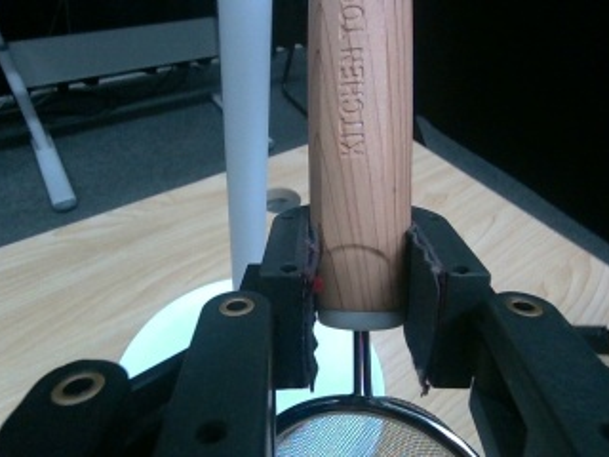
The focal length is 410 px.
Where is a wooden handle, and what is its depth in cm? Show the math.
Location: (360, 29)
Edges: (311, 164), (410, 164)
Apparent span = 410 - 311 = 99 px
Actual span ≈ 2.3 cm
Distance = focal length · actual span / apparent span = 410 · 2.3 / 99 = 9.5 cm
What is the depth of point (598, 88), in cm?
117.2
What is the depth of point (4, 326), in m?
0.348
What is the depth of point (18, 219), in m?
1.251
